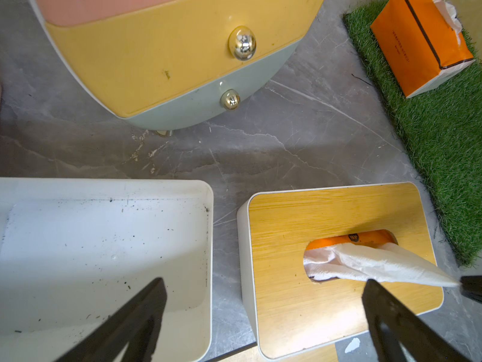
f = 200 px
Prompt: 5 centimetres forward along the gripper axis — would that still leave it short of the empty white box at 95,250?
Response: Yes.

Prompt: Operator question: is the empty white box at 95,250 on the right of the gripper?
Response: No.

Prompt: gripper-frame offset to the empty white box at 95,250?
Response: 18.3 centimetres to the left; 8.2 centimetres down; 10.1 centimetres forward.

